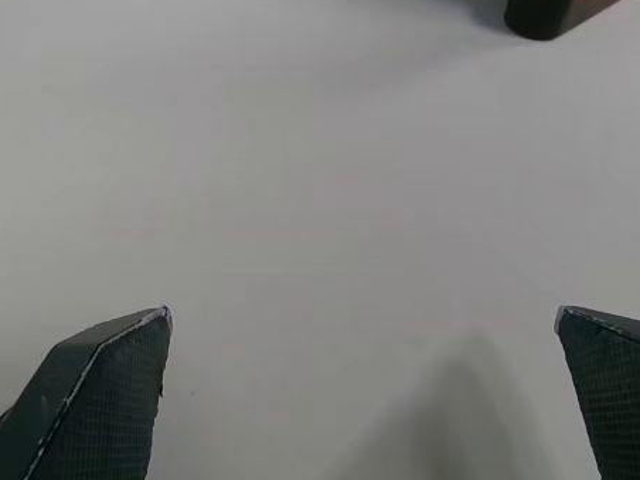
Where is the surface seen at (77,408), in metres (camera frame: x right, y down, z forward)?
(-0.029, 0.020, 0.065)

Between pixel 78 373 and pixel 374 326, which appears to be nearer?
pixel 78 373

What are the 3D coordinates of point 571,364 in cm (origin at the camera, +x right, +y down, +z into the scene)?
(4.4, 2.2, 9.7)

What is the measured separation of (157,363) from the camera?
91 millimetres

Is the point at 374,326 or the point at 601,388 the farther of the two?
the point at 374,326

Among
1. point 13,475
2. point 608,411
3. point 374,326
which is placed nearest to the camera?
point 13,475

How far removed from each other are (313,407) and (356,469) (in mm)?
14

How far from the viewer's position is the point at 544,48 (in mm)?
209

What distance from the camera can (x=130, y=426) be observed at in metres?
0.079

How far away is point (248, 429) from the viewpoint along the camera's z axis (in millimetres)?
100

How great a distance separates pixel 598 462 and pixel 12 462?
8.4 centimetres

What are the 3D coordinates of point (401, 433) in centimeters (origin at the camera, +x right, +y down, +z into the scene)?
(1.5, 3.6, 10.3)

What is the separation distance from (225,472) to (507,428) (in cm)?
5.3

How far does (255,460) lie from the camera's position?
96 mm

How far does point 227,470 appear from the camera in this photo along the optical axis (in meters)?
0.094

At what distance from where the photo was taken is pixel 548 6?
0.205 m

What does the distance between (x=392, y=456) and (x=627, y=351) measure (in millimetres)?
44

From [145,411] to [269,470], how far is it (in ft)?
0.083

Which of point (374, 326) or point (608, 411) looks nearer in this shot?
point (608, 411)

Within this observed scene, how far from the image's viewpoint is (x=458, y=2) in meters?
0.230

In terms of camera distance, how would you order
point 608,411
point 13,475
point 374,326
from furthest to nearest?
point 374,326, point 608,411, point 13,475

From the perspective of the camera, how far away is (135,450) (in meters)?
0.080

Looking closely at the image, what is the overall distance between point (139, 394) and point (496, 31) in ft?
0.625
